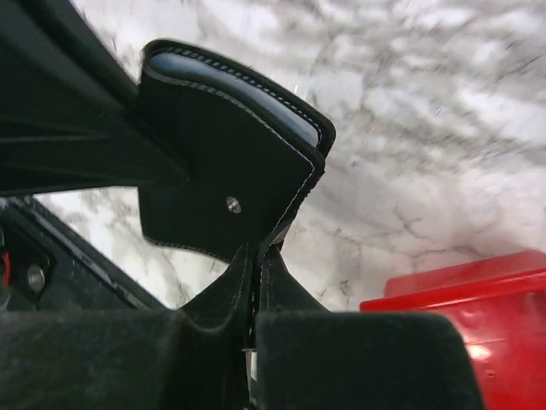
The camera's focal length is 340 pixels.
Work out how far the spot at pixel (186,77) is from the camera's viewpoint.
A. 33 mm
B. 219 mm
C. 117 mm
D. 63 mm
C
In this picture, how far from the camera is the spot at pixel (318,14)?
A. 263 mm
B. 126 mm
A
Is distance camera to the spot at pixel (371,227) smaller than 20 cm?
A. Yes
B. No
B
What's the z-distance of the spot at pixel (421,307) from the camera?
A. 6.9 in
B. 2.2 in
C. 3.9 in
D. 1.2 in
A
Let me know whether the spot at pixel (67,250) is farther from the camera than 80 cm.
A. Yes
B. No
B
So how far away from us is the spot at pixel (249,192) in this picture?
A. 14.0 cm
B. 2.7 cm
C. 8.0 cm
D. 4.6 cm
A
